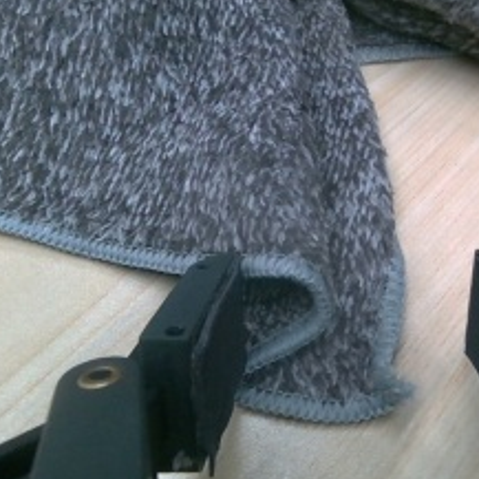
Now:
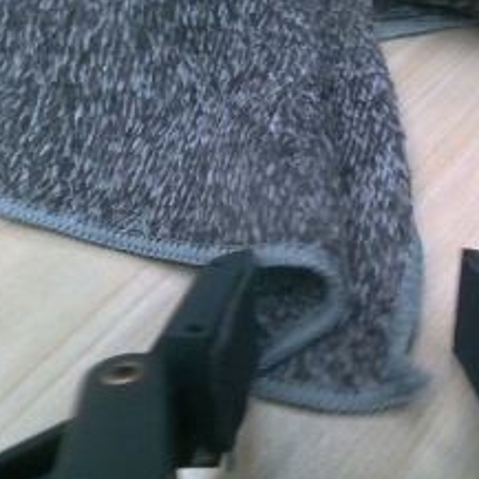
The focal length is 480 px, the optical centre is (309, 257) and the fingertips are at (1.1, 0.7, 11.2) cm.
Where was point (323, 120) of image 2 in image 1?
[302, 131]
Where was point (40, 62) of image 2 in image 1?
[16, 67]
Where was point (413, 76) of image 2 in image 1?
[388, 105]
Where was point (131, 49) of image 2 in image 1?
[110, 57]
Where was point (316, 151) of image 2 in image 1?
[295, 161]
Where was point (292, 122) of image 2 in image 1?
[272, 133]
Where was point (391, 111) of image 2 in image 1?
[373, 129]
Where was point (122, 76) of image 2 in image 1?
[100, 83]
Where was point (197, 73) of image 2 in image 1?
[176, 83]
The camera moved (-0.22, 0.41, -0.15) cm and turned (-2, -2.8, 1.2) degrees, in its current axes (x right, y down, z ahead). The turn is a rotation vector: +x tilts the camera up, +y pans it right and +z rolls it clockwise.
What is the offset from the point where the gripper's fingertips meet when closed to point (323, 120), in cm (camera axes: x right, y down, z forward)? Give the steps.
Match in image 1: (302, 131)
Lens distortion: small
With the camera's turn undone = (302, 131) rotated by (2, 2.8, -1.2) degrees = (323, 113)
Parallax in y = 113 − 120 = -7 px, too small to triangulate
Estimated depth ≈ 12.4 cm
Right of the camera = (x − centre x) × depth / focal length = (323 − 309) × 12.4 / 480 = 0.4 cm
Down from the camera = (y − centre y) × depth / focal length = (120 − 257) × 12.4 / 480 = -3.5 cm
From the fingertips = (right, down, depth) − fingertips = (0.4, -3.5, 12.4) − (1.1, 0.7, 11.2) = (-0.7, -4.2, 1.2) cm
Between the fingers? no
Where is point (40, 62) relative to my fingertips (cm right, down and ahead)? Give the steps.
Match in image 1: (16, 67)
Lens distortion: small
With the camera's turn undone = (16, 67) rotated by (2, 2.8, -1.2) degrees = (39, 59)
Parallax in y = 59 − 62 = -3 px, too small to triangulate
Estimated depth ≈ 13.6 cm
Right of the camera = (x − centre x) × depth / focal length = (40 − 309) × 13.6 / 480 = -7.6 cm
Down from the camera = (y − centre y) × depth / focal length = (62 − 257) × 13.6 / 480 = -5.5 cm
From the fingertips = (right, down, depth) − fingertips = (-7.6, -5.5, 13.6) − (1.1, 0.7, 11.2) = (-8.7, -6.2, 2.4) cm
Between the fingers? no
